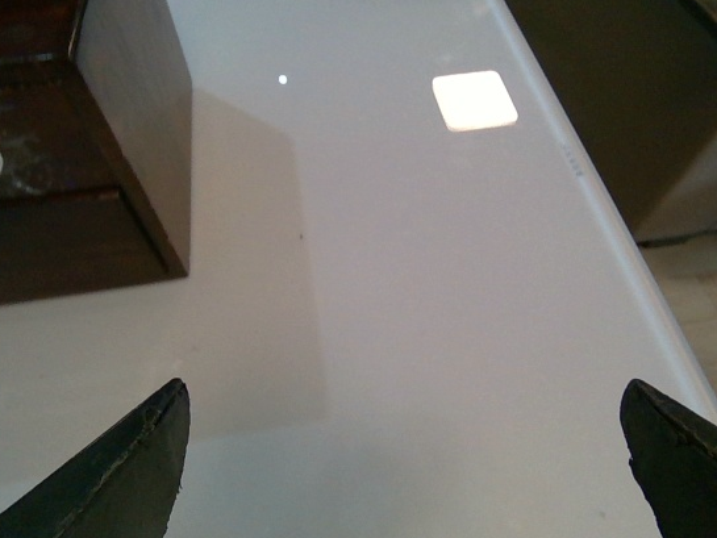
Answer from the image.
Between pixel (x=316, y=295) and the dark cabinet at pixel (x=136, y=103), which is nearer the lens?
The dark cabinet at pixel (x=136, y=103).
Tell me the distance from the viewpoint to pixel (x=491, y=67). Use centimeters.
Approximately 61.0 centimeters.
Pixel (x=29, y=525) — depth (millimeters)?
Approximately 64 millimeters.
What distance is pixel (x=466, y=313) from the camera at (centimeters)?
Approximately 42.6 centimeters.
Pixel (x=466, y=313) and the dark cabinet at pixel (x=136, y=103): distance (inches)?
Approximately 11.3 inches.
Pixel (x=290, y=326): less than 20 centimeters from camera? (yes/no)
No.
